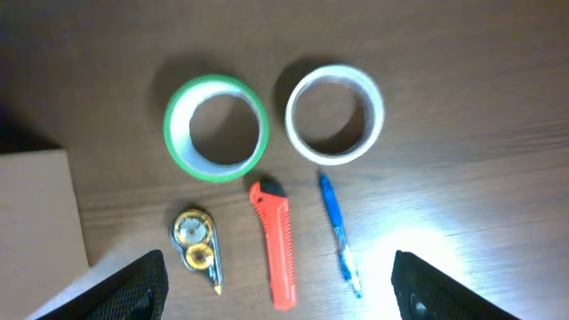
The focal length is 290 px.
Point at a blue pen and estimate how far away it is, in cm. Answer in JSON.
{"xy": [339, 233], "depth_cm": 30.5}
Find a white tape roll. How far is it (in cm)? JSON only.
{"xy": [335, 113], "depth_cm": 29.4}
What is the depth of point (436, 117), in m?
0.296
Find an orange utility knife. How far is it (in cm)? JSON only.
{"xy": [277, 244], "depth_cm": 29.7}
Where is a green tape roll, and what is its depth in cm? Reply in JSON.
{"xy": [216, 127], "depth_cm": 29.5}
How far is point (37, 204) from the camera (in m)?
0.255
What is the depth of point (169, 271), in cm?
31.3
